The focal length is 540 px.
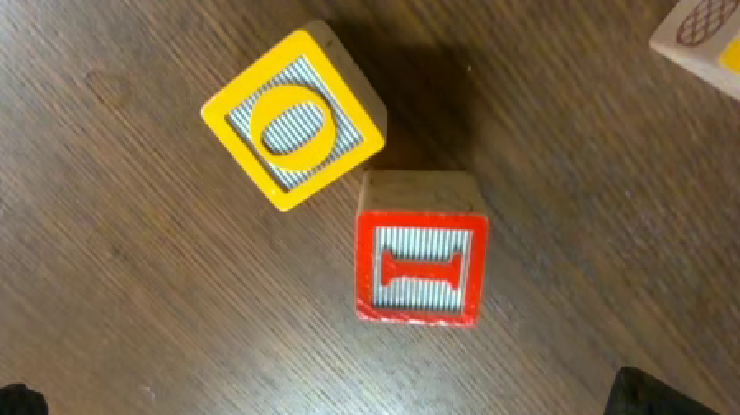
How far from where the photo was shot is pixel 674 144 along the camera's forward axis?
145 mm

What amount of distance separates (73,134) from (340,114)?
9.0 centimetres

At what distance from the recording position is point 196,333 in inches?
6.95

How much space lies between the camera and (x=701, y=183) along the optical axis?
0.148m

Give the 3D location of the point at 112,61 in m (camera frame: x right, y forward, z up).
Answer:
(-0.072, 0.143, 0.041)

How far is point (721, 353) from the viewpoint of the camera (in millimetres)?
168

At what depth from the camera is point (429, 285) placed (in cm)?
13.0

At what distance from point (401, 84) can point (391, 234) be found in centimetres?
4.2

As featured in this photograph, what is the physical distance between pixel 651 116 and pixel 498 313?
0.068m

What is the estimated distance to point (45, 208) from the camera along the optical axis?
161 mm

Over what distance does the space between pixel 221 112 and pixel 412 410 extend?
12.2cm

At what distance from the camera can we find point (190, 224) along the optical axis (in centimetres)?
16.1

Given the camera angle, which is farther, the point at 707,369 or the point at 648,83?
the point at 707,369

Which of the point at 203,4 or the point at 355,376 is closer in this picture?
the point at 203,4

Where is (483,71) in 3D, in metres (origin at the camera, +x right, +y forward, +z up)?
(0.028, 0.140, 0.034)

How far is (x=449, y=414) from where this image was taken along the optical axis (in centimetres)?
18.3

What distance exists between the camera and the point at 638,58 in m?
0.137

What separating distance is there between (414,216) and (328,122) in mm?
29

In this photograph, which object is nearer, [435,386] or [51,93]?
[51,93]

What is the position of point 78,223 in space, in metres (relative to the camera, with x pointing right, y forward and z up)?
(-0.094, 0.163, -0.005)
